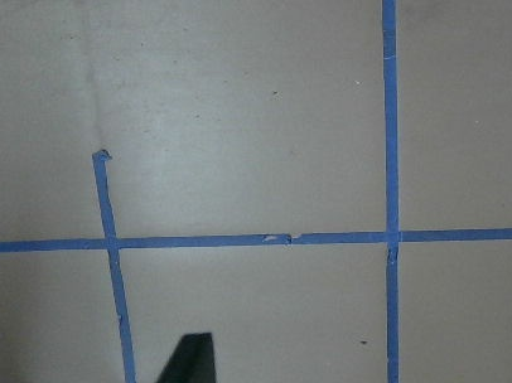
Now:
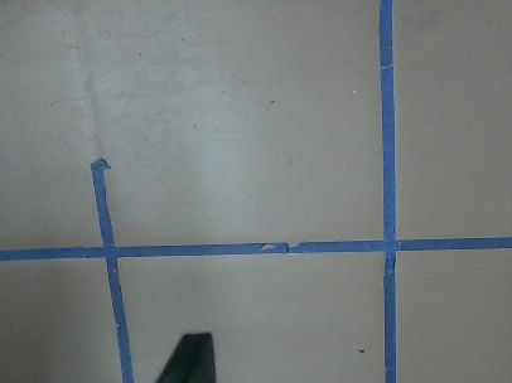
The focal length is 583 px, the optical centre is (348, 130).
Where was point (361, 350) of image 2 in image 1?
[363, 342]
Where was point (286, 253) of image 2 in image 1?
[289, 244]
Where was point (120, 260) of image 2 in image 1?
[121, 251]
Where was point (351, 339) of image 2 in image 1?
[352, 330]
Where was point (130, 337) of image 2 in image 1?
[131, 328]
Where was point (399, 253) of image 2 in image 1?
[401, 245]
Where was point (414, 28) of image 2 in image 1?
[417, 18]
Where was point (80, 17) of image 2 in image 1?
[81, 6]
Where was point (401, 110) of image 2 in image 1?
[404, 100]
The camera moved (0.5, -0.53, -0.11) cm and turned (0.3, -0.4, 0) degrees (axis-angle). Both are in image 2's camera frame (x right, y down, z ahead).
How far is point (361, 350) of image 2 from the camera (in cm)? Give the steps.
In image 1: (363, 342)
Lens distortion: small
Corrected for the turn = (363, 342) rotated by (-0.3, 0.4, 0) degrees = (367, 346)
Parallax in x = 367 - 361 = 6 px, too small to triangulate
Depth ≈ 53.0 cm
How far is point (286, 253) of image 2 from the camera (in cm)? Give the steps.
In image 1: (289, 244)
Lens distortion: small
Corrected for the turn = (289, 244) rotated by (-0.3, 0.4, 0) degrees = (293, 247)
Parallax in x = 293 - 286 = 7 px, too small to triangulate
Depth ≈ 50.8 cm
